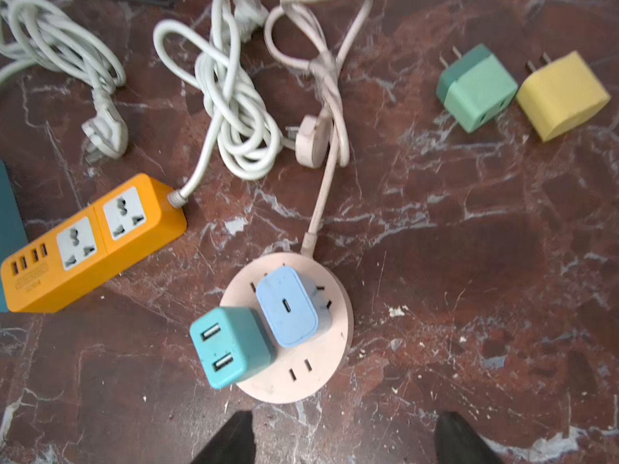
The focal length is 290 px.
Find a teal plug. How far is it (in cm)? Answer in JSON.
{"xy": [230, 347], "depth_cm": 16.9}
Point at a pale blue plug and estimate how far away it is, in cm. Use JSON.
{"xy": [290, 305], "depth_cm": 17.3}
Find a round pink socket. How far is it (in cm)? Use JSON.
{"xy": [298, 381], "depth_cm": 20.5}
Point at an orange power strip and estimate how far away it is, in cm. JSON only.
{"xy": [91, 247], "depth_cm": 25.0}
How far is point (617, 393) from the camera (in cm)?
19.9
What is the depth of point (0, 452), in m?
0.263
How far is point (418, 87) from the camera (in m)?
0.259
